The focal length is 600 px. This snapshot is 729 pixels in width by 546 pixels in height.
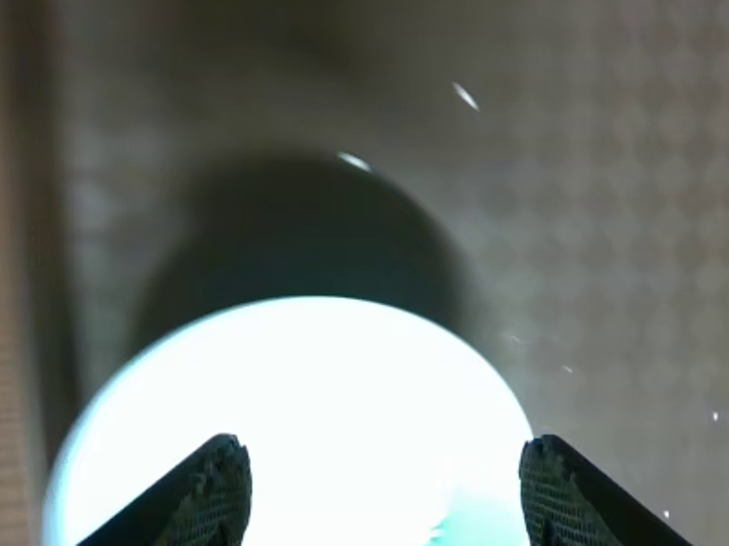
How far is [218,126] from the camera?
174 mm

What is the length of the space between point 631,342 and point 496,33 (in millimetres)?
115

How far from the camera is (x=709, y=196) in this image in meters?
0.199

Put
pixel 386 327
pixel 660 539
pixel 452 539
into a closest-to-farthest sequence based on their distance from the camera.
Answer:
pixel 660 539 < pixel 386 327 < pixel 452 539

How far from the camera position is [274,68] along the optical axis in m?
0.173

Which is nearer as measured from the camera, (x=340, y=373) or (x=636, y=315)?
(x=340, y=373)

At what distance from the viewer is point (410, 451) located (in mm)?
190

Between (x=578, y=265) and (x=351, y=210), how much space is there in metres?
0.079

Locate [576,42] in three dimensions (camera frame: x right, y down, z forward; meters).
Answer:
(0.067, -0.073, 0.183)

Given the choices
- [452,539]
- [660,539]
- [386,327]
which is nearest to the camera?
[660,539]

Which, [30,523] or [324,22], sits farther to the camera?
[30,523]

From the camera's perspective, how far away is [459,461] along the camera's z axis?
0.192 meters

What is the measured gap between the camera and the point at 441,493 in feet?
0.637

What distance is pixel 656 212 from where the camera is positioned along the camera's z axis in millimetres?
198

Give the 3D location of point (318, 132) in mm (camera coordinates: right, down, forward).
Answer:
(-14, -42, 178)

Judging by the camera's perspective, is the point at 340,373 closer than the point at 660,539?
No

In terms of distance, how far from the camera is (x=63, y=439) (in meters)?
0.189

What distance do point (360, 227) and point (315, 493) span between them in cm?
8.6

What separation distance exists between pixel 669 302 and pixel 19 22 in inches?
8.69

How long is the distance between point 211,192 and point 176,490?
11.7cm

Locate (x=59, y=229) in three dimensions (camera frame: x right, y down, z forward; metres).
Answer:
(-0.088, -0.013, 0.173)

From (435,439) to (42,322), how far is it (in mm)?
125

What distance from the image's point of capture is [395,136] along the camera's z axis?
181 mm
